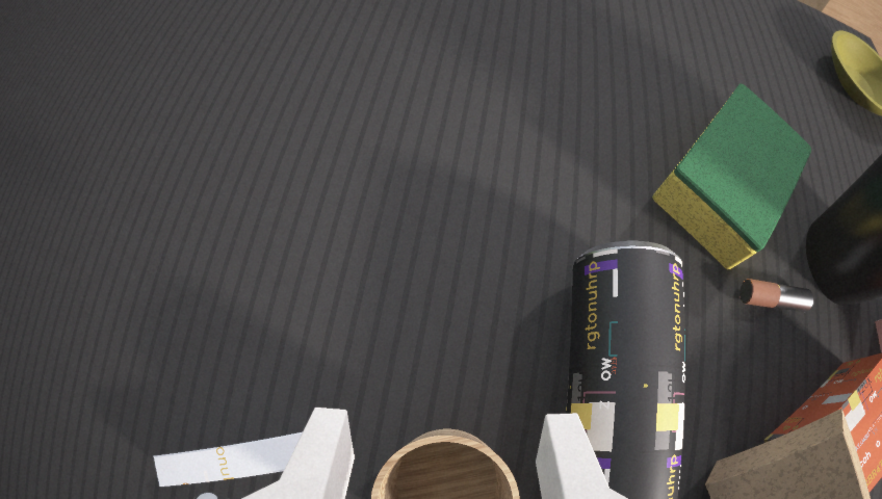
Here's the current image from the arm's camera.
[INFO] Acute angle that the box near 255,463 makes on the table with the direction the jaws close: 17°
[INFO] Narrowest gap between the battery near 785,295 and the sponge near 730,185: 10 millimeters
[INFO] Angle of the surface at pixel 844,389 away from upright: 0°
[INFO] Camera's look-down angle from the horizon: 70°
